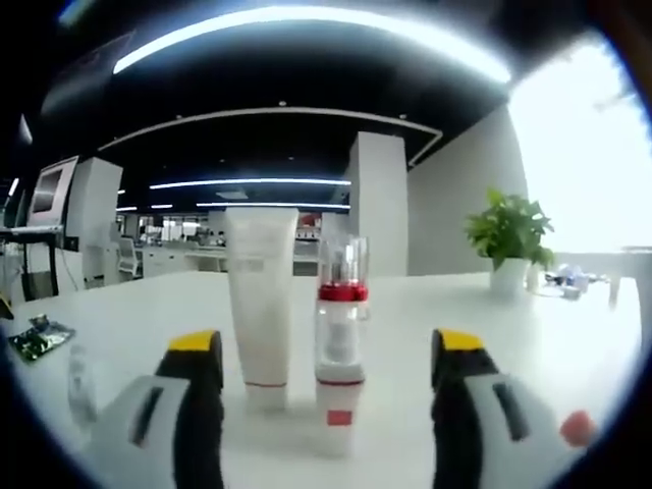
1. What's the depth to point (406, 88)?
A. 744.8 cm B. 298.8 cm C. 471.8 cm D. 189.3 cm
D
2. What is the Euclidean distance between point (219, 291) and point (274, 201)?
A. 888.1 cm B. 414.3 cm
B
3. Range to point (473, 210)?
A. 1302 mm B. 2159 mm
B
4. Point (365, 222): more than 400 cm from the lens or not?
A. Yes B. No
B
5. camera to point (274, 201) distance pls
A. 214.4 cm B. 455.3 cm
B
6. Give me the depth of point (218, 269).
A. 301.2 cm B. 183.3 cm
A
